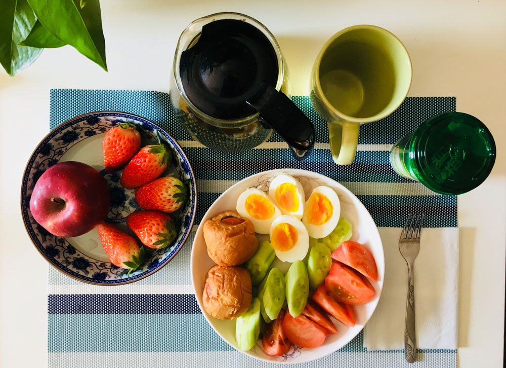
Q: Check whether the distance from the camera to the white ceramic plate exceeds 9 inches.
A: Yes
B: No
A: A
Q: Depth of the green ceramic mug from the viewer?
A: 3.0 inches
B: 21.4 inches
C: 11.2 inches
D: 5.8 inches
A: B
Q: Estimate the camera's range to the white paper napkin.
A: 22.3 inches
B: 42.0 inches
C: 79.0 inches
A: A
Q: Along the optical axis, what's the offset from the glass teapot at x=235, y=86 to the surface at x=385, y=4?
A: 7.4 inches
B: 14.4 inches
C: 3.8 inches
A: C
